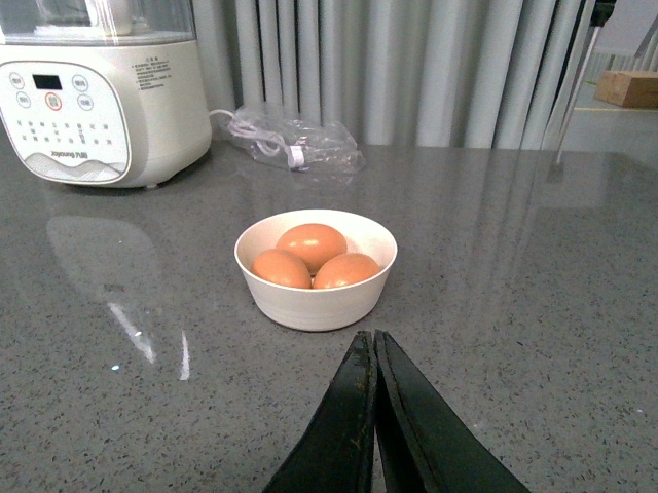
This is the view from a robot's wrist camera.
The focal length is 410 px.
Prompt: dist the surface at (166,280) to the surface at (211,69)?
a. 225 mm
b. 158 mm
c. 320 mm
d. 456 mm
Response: d.

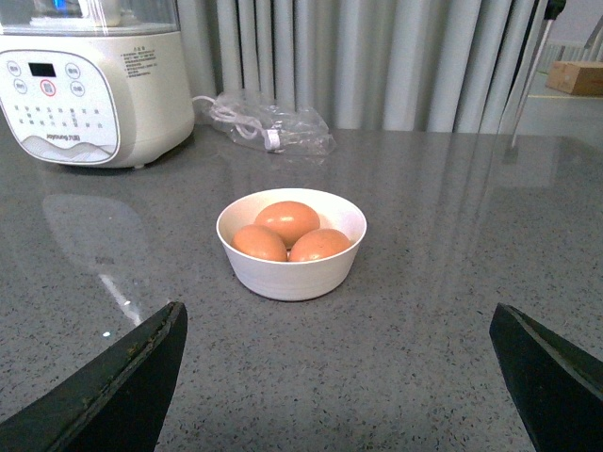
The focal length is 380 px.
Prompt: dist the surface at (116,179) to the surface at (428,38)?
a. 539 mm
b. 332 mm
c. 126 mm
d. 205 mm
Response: a.

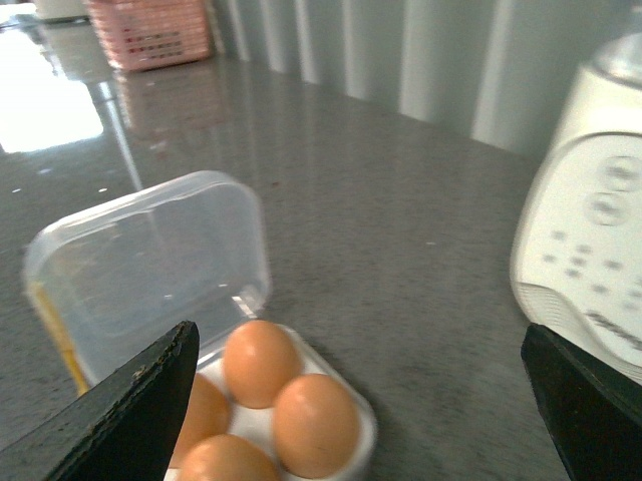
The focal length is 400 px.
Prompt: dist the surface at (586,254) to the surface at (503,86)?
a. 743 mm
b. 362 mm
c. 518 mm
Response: b.

